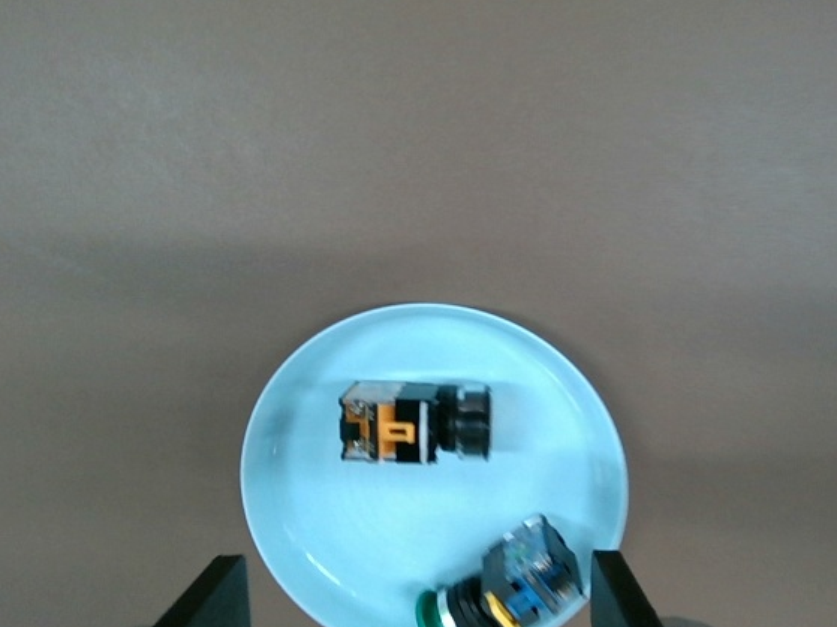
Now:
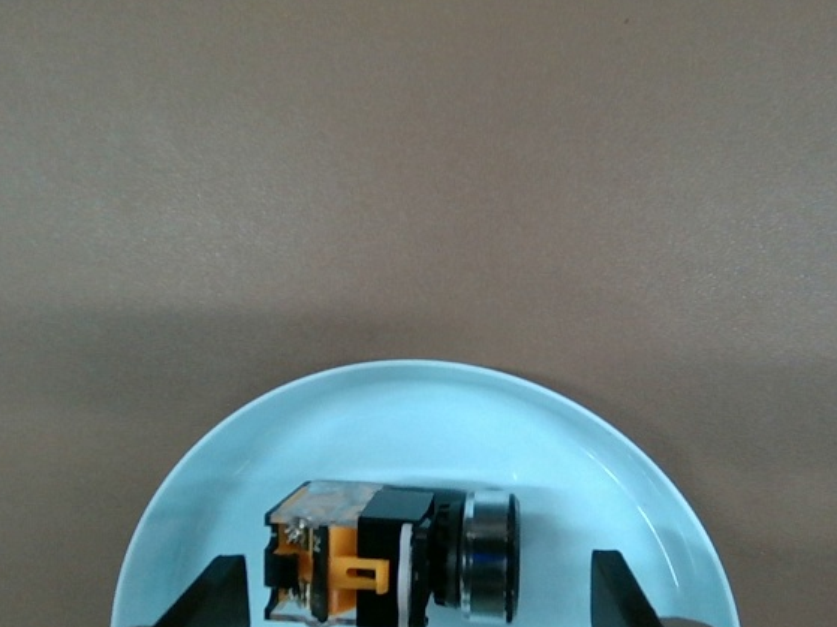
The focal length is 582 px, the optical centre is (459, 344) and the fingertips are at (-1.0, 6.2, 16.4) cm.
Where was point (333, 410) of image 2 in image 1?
[371, 336]
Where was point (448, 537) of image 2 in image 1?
[448, 411]
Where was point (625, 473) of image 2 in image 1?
[558, 374]
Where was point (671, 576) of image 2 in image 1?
[587, 436]
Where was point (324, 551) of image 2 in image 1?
[375, 419]
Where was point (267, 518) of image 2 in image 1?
[340, 401]
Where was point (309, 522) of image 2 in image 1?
[365, 403]
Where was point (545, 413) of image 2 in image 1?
[510, 337]
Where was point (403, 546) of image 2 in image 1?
[422, 415]
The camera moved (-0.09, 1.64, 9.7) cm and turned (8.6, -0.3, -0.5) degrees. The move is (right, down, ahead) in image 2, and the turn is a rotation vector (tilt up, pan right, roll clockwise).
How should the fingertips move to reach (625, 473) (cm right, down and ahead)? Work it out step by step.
In image 1: (558, 374)
Lens distortion: small
With the camera's turn undone = (558, 374) rotated by (-8.6, 0.3, 0.5) degrees = (562, 464)
Shift in x = 562 - 625 = -63 px
Pixels from centre = 562 - 459 = 103 px
Depth = (focal length · move right - pixels from centre · move ahead) / shift = (582 · (-0.09) - 103 · 9.7) / (-63) = (-52.38 - 999.1) / (-63) = -1051.48 / (-63) = 16.7 cm
Right of the camera = (x - centre x) · depth / focal length = (625 - 459) · 16.7 / 582 = 4.8 cm
Down from the camera = (y - centre y) · depth / focal length = (473 - 344) · 16.7 / 582 = 3.7 cm
From the fingertips = (right, down, depth) - fingertips = (4.8, 3.7, 16.7) - (-1.0, 6.2, 16.4) = (5.8, -2.5, 0.3) cm
If I closed now, would that point be between the fingertips? no
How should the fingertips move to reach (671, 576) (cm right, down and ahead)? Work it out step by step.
In image 1: (587, 436)
Lens distortion: small
With the camera's turn undone = (587, 436) rotated by (-8.6, 0.3, 0.5) degrees = (594, 530)
Shift in x = 594 - 671 = -77 px
Pixels from centre = 594 - 459 = 135 px
Depth = (focal length · move right - pixels from centre · move ahead) / shift = (582 · (-0.09) - 135 · 9.7) / (-77) = (-52.38 - 1309.5) / (-77) = -1361.88 / (-77) = 17.7 cm
Right of the camera = (x - centre x) · depth / focal length = (671 - 459) · 17.7 / 582 = 6.4 cm
Down from the camera = (y - centre y) · depth / focal length = (576 - 344) · 17.7 / 582 = 7.1 cm
From the fingertips = (right, down, depth) - fingertips = (6.4, 7.1, 17.7) - (-1.0, 6.2, 16.4) = (7.4, 0.9, 1.3) cm
If I closed now, would that point be between the fingertips? no
